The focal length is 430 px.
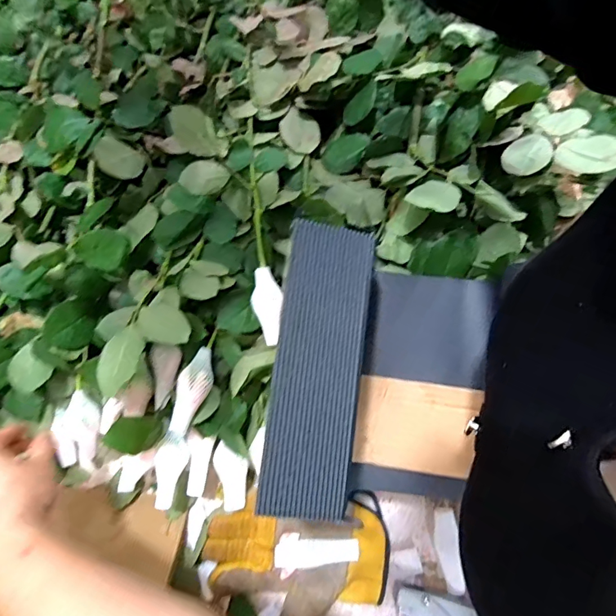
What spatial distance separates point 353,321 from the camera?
1.112 ft

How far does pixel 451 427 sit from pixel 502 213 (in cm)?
21.2

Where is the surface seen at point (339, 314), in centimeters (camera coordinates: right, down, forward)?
(2.4, 0.5, 33.6)

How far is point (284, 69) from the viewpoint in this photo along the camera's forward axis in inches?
20.42

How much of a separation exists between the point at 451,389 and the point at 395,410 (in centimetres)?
5.6

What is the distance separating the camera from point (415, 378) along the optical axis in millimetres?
421

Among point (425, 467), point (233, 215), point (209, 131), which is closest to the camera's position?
point (425, 467)

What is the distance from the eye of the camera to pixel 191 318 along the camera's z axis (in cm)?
43.8

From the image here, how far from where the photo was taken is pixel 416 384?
419 mm

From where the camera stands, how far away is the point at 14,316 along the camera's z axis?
0.490 meters

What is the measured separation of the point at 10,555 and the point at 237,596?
25.9 cm

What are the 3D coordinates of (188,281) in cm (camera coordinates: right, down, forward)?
(-12.1, -2.7, 44.2)

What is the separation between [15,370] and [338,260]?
36.8 centimetres

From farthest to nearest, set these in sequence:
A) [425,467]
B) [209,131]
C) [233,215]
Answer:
[233,215]
[209,131]
[425,467]

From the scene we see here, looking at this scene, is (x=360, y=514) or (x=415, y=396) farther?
(x=360, y=514)

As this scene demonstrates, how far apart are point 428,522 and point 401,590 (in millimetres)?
74

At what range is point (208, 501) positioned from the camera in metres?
0.506

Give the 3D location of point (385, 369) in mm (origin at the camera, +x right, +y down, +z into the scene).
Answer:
(76, 60, 425)

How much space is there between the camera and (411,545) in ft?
1.569

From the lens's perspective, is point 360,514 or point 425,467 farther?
point 360,514

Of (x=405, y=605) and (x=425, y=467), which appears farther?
(x=405, y=605)

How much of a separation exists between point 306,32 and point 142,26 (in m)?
0.224

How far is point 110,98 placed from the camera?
1.571 feet
